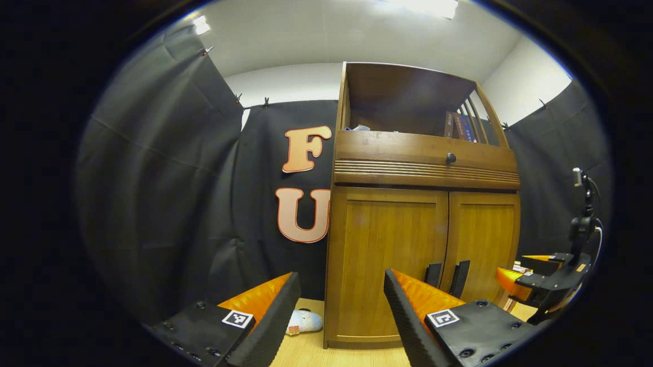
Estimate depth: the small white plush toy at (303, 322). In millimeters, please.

468 mm

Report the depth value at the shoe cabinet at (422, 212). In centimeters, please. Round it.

38 cm

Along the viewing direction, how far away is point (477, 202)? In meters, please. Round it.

0.35 m

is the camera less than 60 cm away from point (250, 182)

nope

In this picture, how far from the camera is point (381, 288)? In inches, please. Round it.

14 in

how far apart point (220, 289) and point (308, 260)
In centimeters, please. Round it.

57 cm

